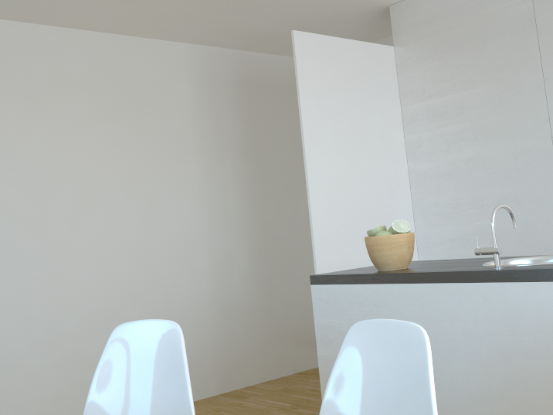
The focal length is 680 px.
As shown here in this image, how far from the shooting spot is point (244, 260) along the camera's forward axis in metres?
5.51

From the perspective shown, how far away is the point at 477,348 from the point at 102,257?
10.1ft

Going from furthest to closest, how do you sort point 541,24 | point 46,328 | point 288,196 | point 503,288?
point 288,196, point 46,328, point 541,24, point 503,288

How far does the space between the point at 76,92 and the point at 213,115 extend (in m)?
1.13

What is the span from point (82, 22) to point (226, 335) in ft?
8.30

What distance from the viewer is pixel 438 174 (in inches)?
181

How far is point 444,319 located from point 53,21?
11.2 feet

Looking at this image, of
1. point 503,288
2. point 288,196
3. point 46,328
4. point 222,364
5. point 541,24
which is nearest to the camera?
point 503,288

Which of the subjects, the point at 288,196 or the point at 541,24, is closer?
the point at 541,24

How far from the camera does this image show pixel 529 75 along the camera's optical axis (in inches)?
159

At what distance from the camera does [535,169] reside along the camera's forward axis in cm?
404

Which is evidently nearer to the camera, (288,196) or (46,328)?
(46,328)

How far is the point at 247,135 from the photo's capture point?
564cm

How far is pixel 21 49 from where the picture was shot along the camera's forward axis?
14.8ft

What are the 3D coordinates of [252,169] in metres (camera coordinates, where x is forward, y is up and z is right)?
(5.64, 0.31, -0.20)

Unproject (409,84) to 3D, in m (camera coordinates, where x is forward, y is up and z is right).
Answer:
(4.74, 0.86, 0.94)

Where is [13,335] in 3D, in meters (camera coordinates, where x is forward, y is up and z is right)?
(4.35, -0.78, -1.62)

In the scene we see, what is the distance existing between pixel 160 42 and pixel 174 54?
15 centimetres

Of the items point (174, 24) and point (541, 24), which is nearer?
point (541, 24)

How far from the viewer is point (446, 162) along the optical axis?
4533 millimetres

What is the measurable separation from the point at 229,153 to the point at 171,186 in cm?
62

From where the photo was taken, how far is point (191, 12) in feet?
15.2

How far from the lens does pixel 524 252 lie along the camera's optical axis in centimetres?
414
